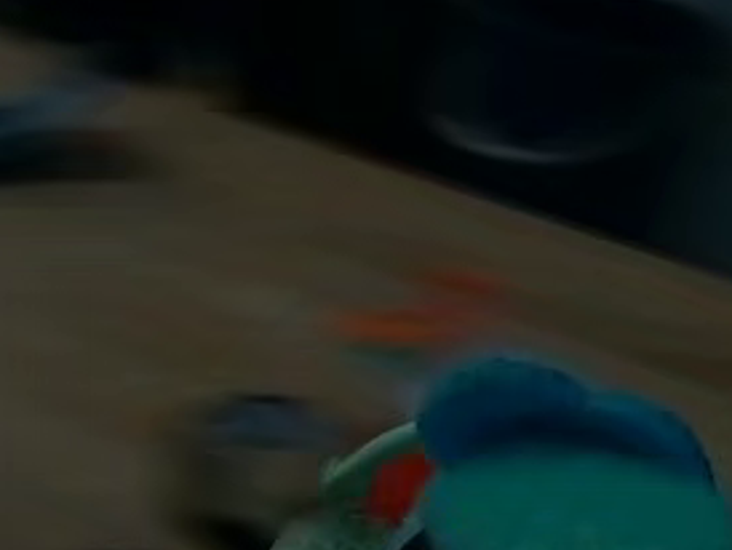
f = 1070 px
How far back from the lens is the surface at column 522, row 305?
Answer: 0.387m from the camera.
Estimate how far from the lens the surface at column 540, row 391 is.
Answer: Roughly 0.094m.
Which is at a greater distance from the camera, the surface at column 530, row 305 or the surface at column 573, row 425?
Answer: The surface at column 530, row 305 is deeper.
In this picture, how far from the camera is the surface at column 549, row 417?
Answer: The camera is 0.092m from the surface at column 549, row 417.
